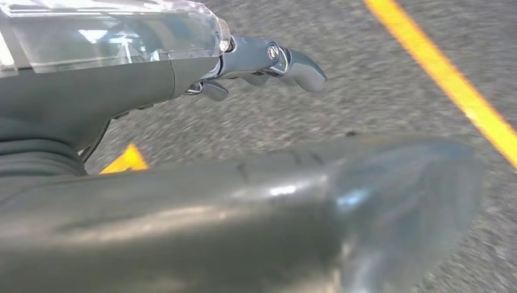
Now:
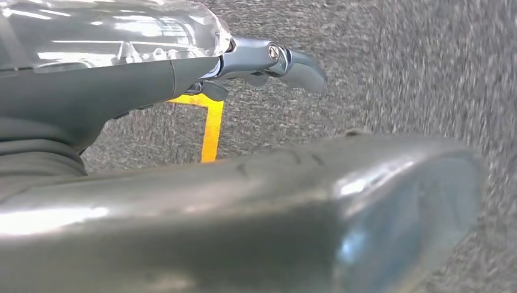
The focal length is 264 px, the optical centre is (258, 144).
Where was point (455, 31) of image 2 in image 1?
out of view
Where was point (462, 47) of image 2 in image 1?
out of view
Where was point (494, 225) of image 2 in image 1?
[471, 145]
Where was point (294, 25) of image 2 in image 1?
out of view
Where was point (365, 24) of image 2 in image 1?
out of view
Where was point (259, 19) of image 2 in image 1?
out of view
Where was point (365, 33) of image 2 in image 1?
out of view
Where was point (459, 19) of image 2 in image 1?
out of view
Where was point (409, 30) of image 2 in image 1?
out of view
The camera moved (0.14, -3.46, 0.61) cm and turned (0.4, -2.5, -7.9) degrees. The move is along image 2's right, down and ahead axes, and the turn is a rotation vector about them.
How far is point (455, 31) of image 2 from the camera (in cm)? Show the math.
Same point in image 1: out of view, so can't triangulate
Estimated depth ≈ 20.0 cm
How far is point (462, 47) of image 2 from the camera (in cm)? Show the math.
Same point in image 1: out of view, so can't triangulate
Estimated depth ≈ 20.0 cm
